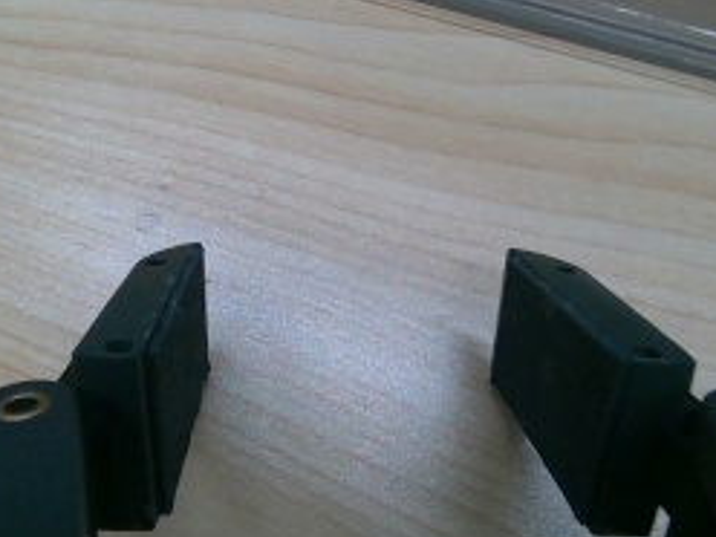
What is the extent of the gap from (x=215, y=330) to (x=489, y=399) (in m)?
0.052

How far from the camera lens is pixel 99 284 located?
117mm

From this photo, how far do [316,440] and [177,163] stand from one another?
2.62 inches

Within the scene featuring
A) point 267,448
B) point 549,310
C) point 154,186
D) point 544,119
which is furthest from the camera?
point 544,119

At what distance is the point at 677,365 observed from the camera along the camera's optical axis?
0.232 ft

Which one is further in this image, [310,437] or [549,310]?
[310,437]

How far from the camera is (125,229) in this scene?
12.4 centimetres

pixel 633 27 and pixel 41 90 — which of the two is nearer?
pixel 41 90

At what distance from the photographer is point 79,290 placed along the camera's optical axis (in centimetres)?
11.6

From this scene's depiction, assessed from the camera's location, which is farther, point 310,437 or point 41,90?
point 41,90

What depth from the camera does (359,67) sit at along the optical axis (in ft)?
0.502

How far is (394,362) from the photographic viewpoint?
0.383 feet

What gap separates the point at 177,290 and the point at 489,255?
0.234 feet

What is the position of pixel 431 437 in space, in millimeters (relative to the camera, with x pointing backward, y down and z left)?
(-111, 29, -12)

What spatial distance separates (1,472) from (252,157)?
0.095 meters

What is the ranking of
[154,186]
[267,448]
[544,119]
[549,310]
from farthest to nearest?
[544,119] → [154,186] → [267,448] → [549,310]

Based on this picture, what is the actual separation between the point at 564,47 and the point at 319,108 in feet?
0.217

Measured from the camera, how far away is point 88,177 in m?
0.129

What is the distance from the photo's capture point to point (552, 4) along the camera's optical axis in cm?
16.9

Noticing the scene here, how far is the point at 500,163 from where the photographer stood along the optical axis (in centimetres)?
14.3

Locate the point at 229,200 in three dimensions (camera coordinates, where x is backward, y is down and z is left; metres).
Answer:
(-0.130, -0.014, 0.027)

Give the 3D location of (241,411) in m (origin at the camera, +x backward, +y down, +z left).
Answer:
(-0.109, 0.025, 0.021)

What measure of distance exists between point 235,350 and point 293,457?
0.073 ft
